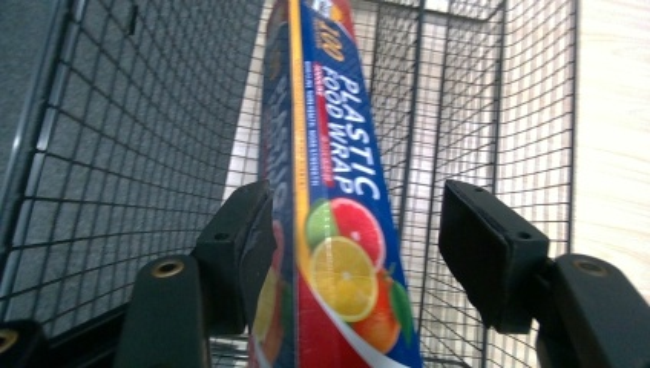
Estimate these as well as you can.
<question>What's the camera's distance to point (x=368, y=48) in millimeters? Just the number.</question>
<answer>345</answer>
<question>What's the range from the camera to point (x=459, y=207) in millimeters? Just the number.</question>
<answer>89</answer>
<question>depth from camera for point (x=517, y=19)
In millimeters, please. Just the number.</question>
<answer>366</answer>
<question>Not the pixel distance, the real one: how far is point (x=459, y=207) from point (x=368, y=48) in millimeters? Just the number.</question>
<answer>295</answer>
